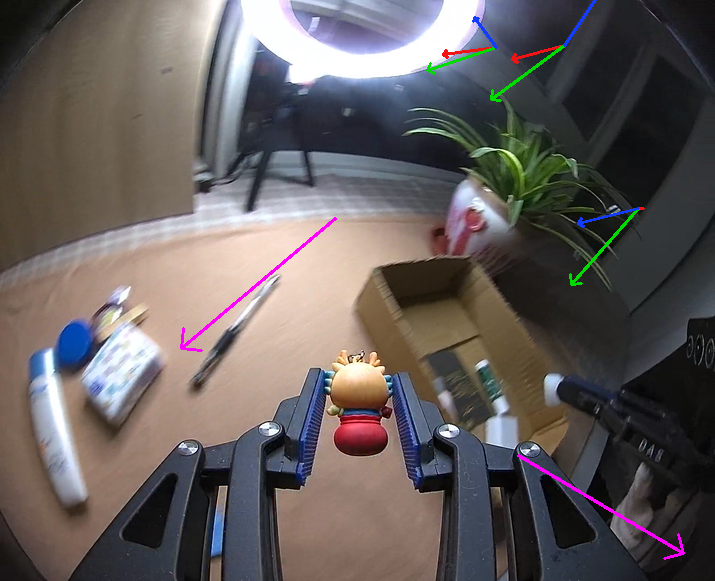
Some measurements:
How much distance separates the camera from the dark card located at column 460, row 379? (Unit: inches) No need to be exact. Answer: about 12 inches
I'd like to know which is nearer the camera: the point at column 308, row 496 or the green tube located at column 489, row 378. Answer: the point at column 308, row 496
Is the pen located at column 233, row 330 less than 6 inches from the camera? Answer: no
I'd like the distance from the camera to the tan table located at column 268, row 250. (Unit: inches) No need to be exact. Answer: about 13 inches
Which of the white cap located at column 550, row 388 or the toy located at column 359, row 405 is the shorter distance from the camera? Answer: the toy
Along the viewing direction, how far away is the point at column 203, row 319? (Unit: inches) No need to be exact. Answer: about 10 inches
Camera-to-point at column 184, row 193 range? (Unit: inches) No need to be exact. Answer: about 12 inches
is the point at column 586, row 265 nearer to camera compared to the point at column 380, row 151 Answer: no
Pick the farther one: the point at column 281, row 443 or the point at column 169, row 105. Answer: the point at column 169, row 105
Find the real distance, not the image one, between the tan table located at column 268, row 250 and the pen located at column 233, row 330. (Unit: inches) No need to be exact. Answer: about 5 inches
